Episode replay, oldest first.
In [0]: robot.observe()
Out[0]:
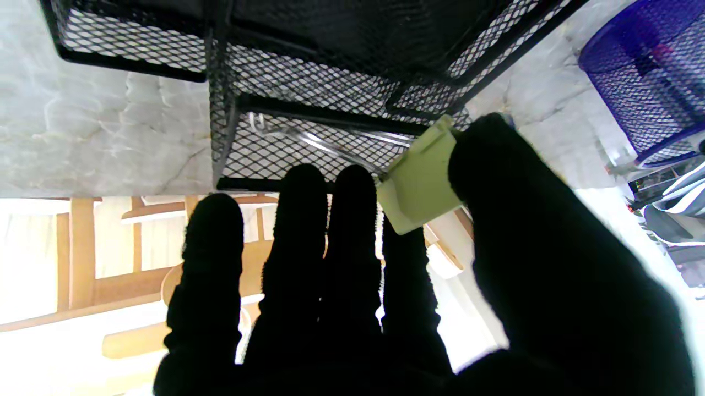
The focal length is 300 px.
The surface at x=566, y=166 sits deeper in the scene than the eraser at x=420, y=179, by 0.404 metres.
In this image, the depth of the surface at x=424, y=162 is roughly 0.108 metres.
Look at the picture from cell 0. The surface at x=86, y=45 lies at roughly 0.116 metres from the camera.
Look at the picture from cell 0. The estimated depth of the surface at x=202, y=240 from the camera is 0.102 metres.
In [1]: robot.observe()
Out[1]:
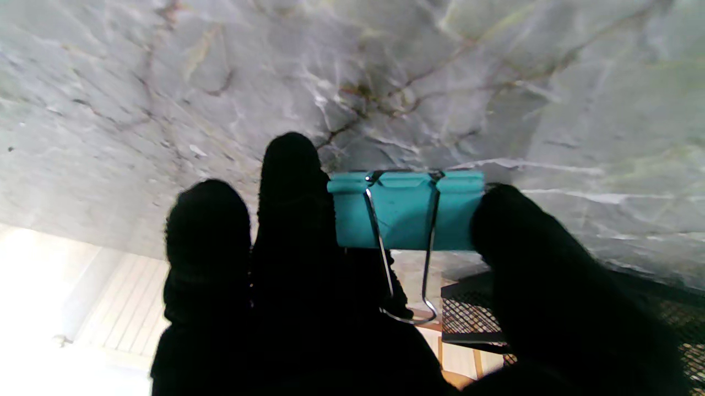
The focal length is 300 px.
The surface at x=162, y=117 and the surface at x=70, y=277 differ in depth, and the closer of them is the surface at x=162, y=117.
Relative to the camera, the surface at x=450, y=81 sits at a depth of 0.070 metres.
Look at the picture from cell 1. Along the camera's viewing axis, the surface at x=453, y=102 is 0.075 metres out.
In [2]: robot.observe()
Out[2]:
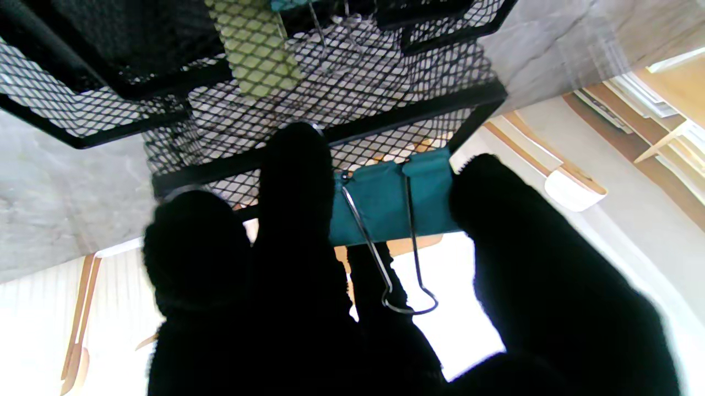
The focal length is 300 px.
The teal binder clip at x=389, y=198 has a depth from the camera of 0.112 metres.
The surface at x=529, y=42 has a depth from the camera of 0.241 metres.
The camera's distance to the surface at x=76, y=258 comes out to 0.338 metres.
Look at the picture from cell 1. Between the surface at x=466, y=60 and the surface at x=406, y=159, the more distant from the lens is the surface at x=406, y=159.
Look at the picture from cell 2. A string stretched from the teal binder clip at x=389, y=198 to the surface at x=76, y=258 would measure 0.398 metres.
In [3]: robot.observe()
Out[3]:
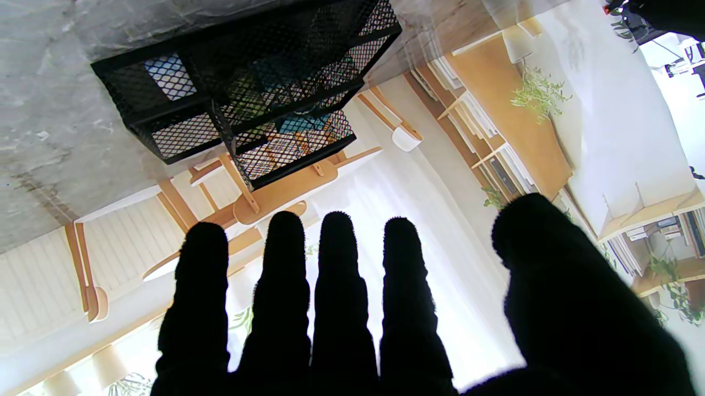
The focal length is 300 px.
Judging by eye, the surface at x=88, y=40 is 0.153 metres from the camera.
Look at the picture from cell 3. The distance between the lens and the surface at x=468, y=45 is 0.629 metres.
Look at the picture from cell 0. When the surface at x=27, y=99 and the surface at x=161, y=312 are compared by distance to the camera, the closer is the surface at x=27, y=99.
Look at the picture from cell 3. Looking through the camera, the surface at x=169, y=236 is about 0.454 metres away.
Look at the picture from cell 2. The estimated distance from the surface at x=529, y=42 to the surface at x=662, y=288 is 0.242 metres.
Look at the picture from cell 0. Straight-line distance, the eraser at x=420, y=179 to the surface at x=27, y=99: 0.228 metres.
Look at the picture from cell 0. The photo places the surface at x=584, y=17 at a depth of 0.202 metres.
